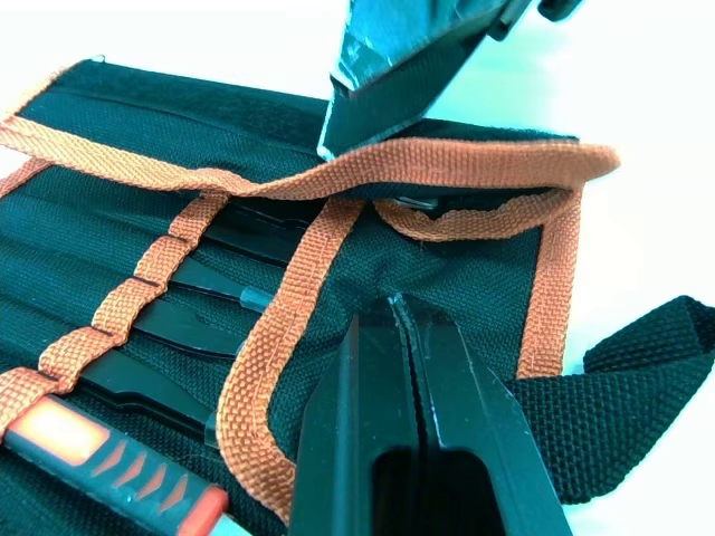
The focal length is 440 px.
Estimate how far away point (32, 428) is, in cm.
7.9
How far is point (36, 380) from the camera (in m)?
0.086
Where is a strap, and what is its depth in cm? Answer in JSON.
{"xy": [638, 380], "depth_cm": 8.0}
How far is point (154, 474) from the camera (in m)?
0.075
